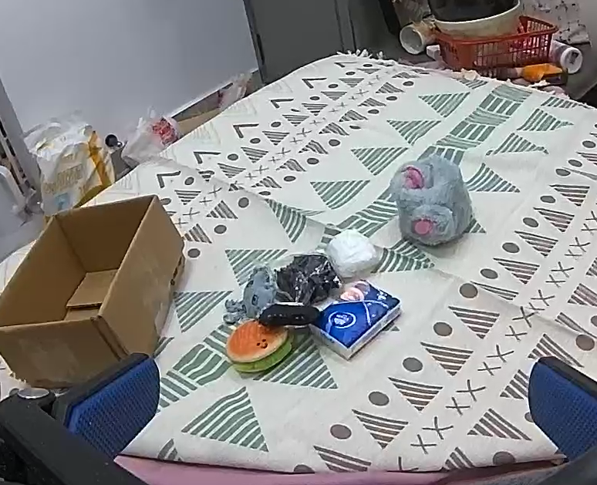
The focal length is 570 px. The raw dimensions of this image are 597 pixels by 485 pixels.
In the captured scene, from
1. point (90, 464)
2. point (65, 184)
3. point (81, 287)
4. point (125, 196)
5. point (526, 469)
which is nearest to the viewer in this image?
point (90, 464)

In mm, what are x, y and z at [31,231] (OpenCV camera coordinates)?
(-827, -27, 1645)

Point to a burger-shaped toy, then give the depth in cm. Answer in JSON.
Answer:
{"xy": [258, 346], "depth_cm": 50.1}

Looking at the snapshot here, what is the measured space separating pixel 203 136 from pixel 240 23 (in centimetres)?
121.7

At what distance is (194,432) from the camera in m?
0.462

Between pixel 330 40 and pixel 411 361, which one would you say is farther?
pixel 330 40

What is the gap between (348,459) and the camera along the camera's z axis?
1.383 feet

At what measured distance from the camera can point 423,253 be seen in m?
0.580

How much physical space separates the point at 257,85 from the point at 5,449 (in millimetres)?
2028

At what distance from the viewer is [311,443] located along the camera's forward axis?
0.437 meters

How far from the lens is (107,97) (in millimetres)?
1705

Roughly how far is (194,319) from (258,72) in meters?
1.621

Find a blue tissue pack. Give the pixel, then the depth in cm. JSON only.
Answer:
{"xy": [355, 319], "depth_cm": 50.9}

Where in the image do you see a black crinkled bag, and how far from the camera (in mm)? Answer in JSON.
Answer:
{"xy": [308, 275], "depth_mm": 563}

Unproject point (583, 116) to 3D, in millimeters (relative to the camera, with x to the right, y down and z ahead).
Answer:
(389, -173, 708)

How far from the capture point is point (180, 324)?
1.961 ft

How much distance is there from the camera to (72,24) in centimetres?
153.2

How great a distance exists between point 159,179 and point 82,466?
2.620ft

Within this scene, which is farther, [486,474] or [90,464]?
[486,474]

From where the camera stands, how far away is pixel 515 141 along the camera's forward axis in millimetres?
697

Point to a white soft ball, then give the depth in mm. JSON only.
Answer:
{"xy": [351, 252], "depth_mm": 572}
